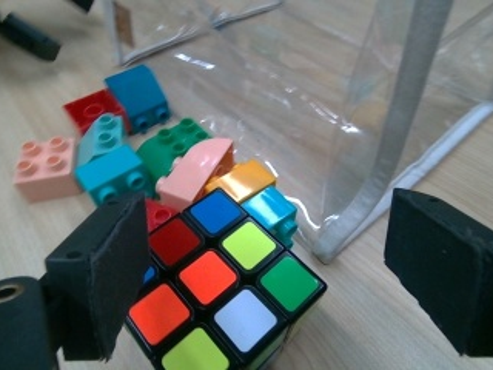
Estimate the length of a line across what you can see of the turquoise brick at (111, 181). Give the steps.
Real size ≈ 3.0 cm
Edges: (89, 193), (143, 167)
Size in the image = sqrt((143 - 89)^2 + (193 - 167)^2) = 60 px
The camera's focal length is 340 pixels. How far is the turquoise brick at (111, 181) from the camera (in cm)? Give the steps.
Distance from the camera = focal length * real size / size in the image = 340 * 3.0 / 60 = 17.0 cm
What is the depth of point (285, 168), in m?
0.218
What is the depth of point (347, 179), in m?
0.212
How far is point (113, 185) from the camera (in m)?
0.174
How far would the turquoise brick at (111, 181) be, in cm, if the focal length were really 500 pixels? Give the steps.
Distance from the camera = focal length * real size / size in the image = 500 * 3.0 / 60 = 25.0 cm
